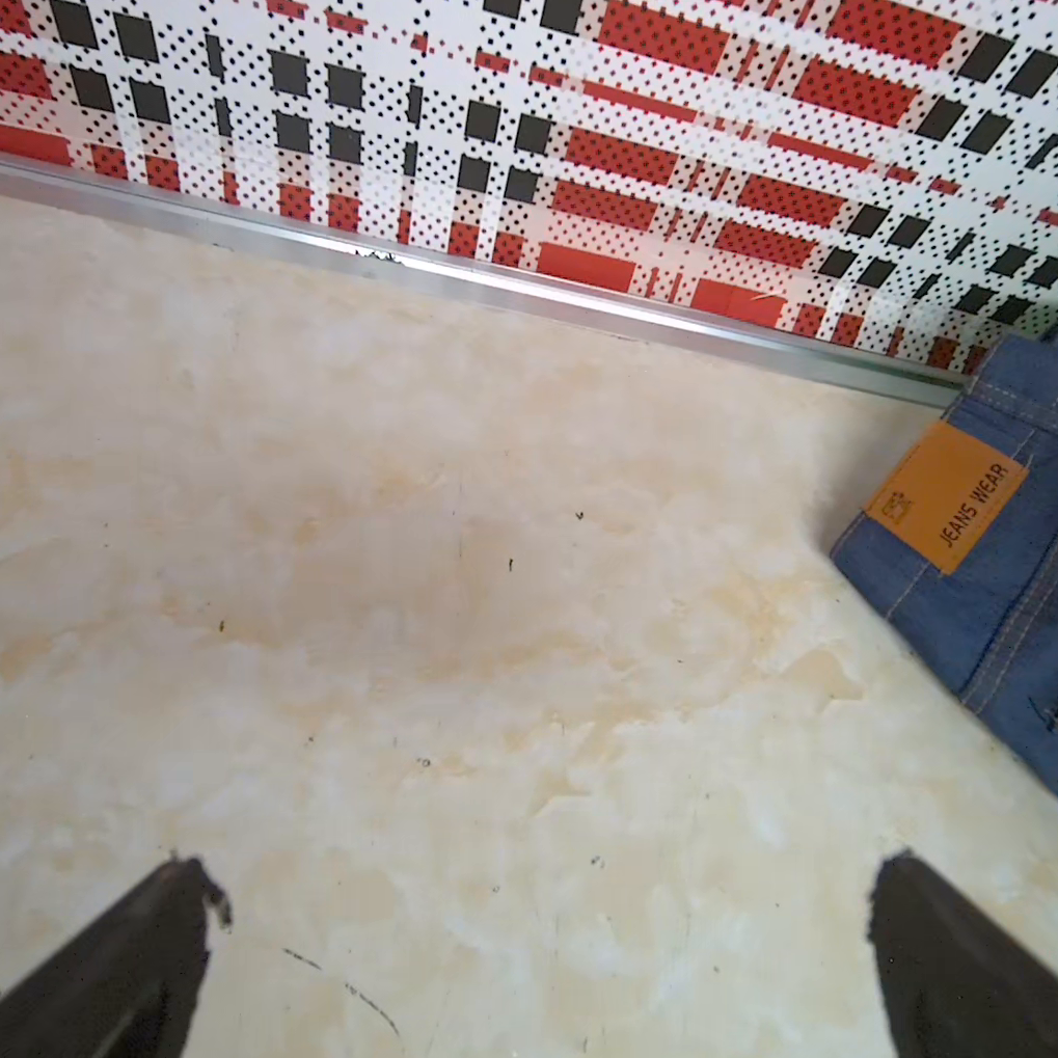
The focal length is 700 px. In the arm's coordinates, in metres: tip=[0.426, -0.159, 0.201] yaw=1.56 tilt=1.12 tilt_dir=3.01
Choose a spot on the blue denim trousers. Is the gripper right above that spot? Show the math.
Blue denim trousers: at (1027, 627)
Spot straight below the gripper: (406, 989)
Offset right in the image ≈ 0.279 m
Offset up in the image ≈ 0.137 m
Image right, in the arm's axes = (cos(yaw), sin(yaw)) = (cos(1.56), sin(1.56)) = (0.011, 1.000)
Image up, in the arm's axes = (-sin(yaw), cos(yaw)) = (-1.000, 0.011)
Move = offset right · image right + offset up · image up = 0.279 · (0.011, 1.000) + 0.137 · (-1.000, 0.011) = (-0.134, 0.281) m
New position = tip + move = (0.426, -0.159) + (-0.134, 0.281) = (0.292, 0.122) m
Distance to move = √((-0.134)² + 0.281²) = 0.311 m
Lined up (within 0.02 m)? 0.311 ≥ 0.02, so no
